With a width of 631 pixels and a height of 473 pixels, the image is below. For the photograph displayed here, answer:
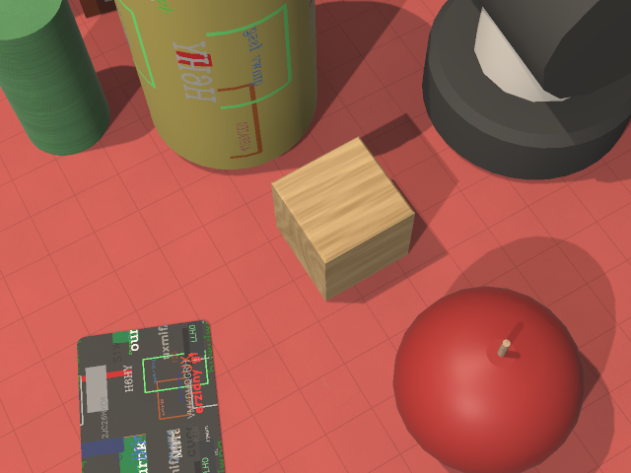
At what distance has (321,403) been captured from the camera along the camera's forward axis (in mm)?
371

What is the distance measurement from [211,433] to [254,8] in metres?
0.16

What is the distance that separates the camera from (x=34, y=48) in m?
0.35

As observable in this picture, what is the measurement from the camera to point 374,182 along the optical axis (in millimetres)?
367

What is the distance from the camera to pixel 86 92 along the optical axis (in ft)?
1.30

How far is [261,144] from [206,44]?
0.07m

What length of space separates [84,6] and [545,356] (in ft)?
0.89

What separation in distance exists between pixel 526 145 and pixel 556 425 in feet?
0.40

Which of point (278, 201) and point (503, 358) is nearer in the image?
point (503, 358)

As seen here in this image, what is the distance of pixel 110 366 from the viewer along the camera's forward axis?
378mm

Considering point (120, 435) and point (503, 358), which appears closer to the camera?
point (503, 358)

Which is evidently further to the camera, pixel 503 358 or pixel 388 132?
pixel 388 132

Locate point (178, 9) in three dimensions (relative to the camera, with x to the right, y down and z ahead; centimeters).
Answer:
(-4.5, -7.6, 31.3)

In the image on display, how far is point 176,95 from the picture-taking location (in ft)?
1.20

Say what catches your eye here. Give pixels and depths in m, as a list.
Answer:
- cube (342, 217): 0.361 m

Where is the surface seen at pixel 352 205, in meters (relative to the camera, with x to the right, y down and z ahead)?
(0.014, -0.012, 0.363)

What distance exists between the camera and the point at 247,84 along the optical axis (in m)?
0.35

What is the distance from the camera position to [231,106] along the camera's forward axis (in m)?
0.37
